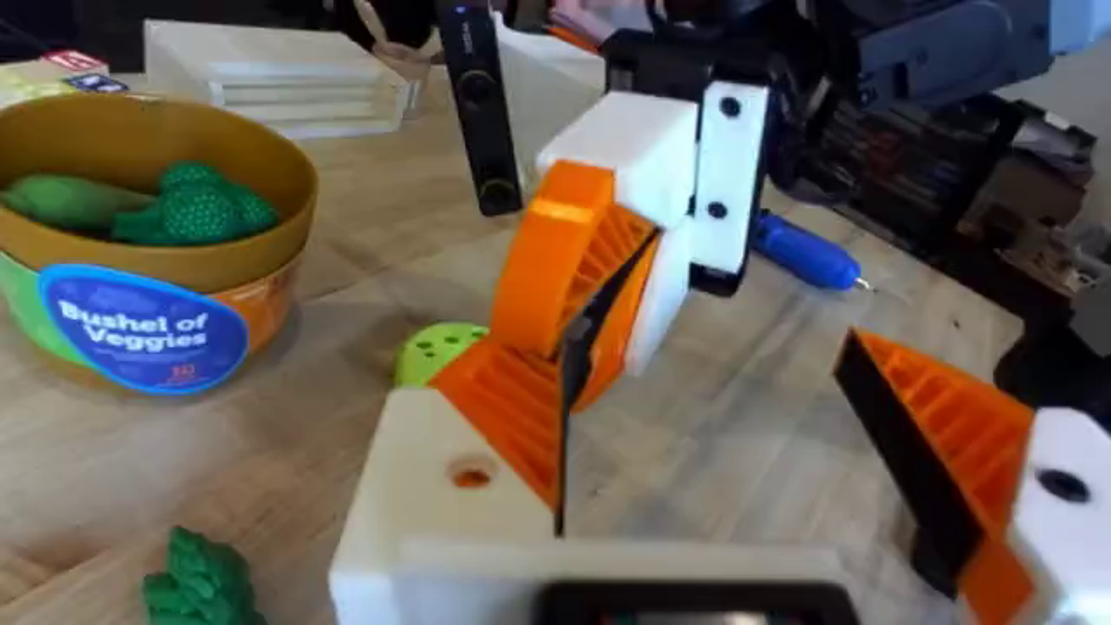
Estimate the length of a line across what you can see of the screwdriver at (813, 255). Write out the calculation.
Real span: about 4.7 cm
Edges: (802, 278), (823, 238)
Span in the image = sqrt((823 - 802)^2 + (278 - 238)^2) = 45 px
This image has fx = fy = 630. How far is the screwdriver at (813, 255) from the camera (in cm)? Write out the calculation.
Depth = focal length * real span / span in the image = 630 * 4.7 / 45 = 65.8 cm
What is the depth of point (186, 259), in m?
0.252
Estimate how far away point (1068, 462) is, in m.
0.113
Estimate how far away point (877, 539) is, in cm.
40.5
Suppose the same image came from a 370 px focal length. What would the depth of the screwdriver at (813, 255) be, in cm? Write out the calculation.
Depth = focal length * real span / span in the image = 370 * 4.7 / 45 = 38.6 cm
